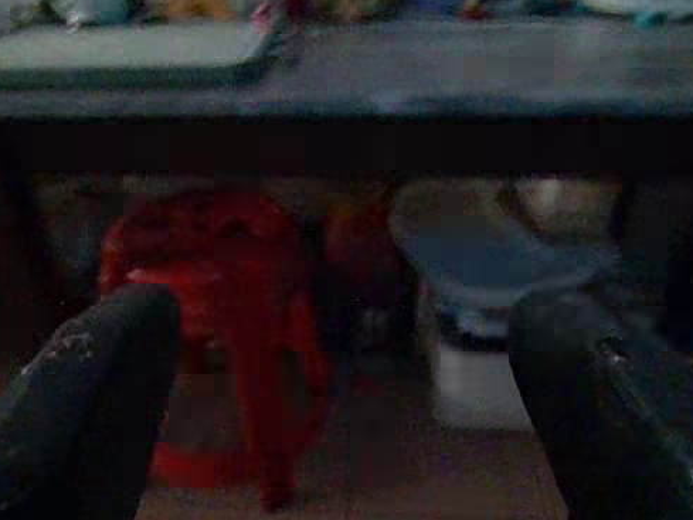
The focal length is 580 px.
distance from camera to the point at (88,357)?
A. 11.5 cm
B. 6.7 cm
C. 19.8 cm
B
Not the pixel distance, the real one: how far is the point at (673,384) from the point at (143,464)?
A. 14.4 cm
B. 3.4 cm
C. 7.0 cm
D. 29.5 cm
C
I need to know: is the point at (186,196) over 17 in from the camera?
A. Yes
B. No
A
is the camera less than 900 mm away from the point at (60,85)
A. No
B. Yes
B
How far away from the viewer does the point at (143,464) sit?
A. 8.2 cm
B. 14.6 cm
A
